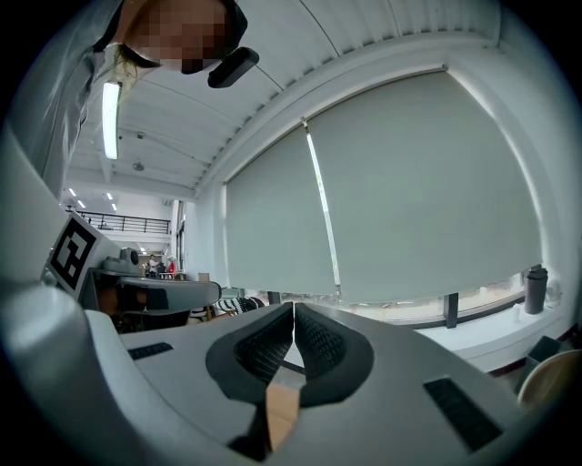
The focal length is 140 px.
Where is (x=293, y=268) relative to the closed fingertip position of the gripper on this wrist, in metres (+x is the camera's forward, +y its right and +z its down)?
(1.227, 0.008, 0.276)

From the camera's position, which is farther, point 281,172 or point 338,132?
point 281,172

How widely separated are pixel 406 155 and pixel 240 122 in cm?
203.0

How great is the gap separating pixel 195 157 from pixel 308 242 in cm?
247.1

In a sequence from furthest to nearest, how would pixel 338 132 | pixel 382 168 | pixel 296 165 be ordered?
pixel 296 165, pixel 338 132, pixel 382 168

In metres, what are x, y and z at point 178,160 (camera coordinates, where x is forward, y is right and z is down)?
(1.889, -2.074, -1.342)

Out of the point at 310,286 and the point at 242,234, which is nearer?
the point at 310,286

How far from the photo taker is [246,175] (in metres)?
1.957

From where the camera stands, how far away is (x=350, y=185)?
104.8 centimetres

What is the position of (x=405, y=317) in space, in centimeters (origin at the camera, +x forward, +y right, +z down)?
(84.6, 92.2, 68.1)

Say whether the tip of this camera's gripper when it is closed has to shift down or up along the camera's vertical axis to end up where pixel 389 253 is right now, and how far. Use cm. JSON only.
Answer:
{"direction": "down", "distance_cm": 8.0}

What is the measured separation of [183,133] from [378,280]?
294.7cm

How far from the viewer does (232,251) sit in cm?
205.0

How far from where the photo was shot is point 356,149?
3.350ft

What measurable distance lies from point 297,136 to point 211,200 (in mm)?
1839

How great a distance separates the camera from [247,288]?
1.767 m

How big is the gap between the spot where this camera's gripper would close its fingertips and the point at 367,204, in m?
1.070

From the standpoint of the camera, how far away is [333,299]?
123.1 cm

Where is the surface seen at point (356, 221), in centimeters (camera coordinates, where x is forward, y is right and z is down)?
(100.9, 49.4, -10.1)

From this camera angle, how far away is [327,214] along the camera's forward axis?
1158mm

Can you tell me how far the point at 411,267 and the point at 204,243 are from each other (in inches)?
117.45

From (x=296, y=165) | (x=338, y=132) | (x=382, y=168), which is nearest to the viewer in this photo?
(x=382, y=168)

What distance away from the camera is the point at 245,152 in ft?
5.888

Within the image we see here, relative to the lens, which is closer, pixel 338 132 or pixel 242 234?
pixel 338 132

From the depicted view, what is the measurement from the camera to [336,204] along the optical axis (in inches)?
44.04

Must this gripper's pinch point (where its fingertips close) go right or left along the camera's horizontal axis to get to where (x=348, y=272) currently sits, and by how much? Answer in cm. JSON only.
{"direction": "right", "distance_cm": 44.3}

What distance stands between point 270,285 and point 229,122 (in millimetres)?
2247
